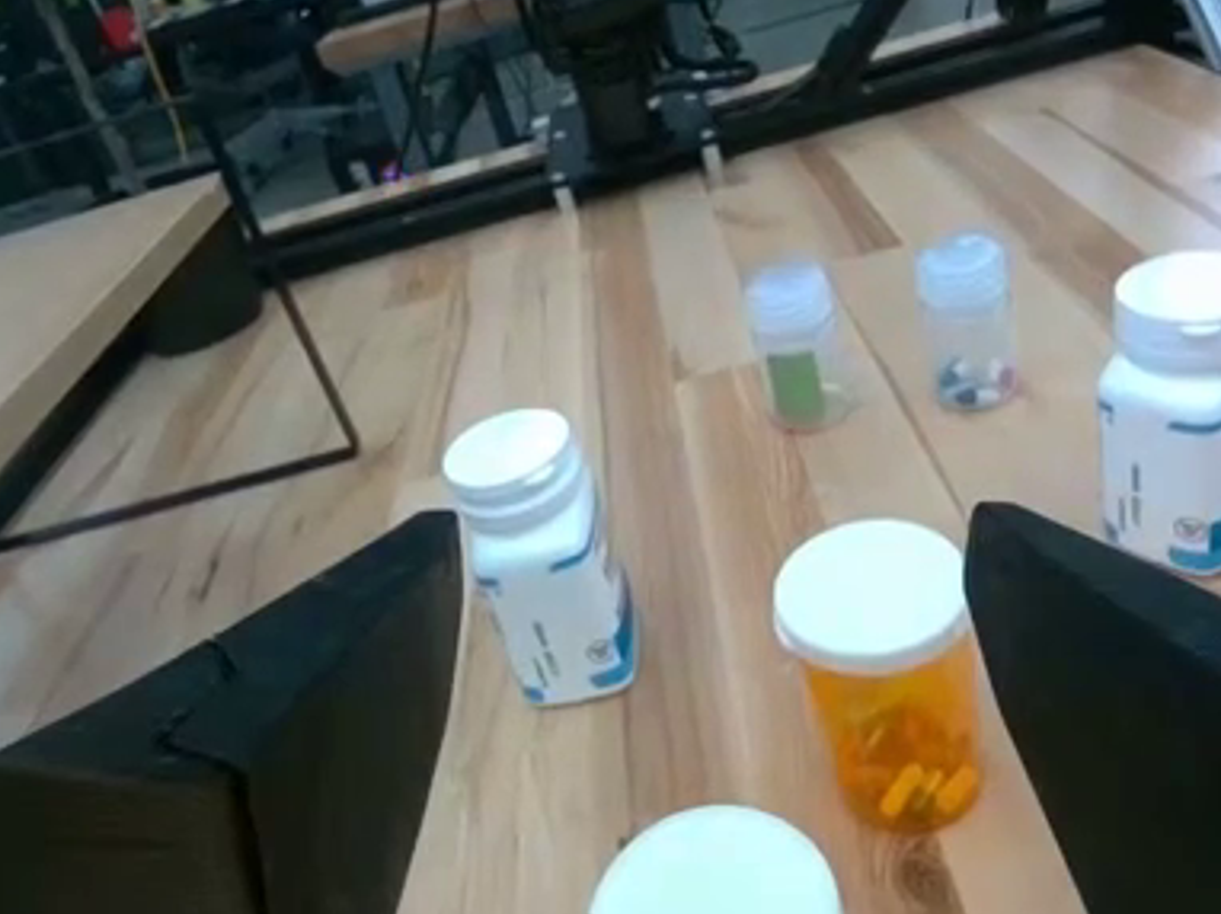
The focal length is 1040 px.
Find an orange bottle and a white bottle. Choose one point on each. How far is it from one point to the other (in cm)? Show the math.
Orange bottle: pixel (867, 599), depth ≈ 23.2 cm
White bottle: pixel (548, 573), depth ≈ 29.5 cm
Offset across the image ≈ 7.6 cm
Depth offset = 29.5 - 23.2 = 6.3 cm
Straight-line distance = √(offset across the image² + depth offset²) = √(7.6² + 6.3²) = 9.9 cm
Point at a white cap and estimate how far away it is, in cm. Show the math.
Pixel: (723, 877)
Opposite edges: (608, 872), (829, 872)
Size in pixels = 829 - 608 = 221 px
Physical size ≈ 4.0 cm
Distance = focal length × physical size / size in pixels = 1040 × 4.0 / 221 = 18.8 cm
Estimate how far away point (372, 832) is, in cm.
8.0
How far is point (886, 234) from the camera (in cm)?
55.1
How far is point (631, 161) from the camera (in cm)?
71.5
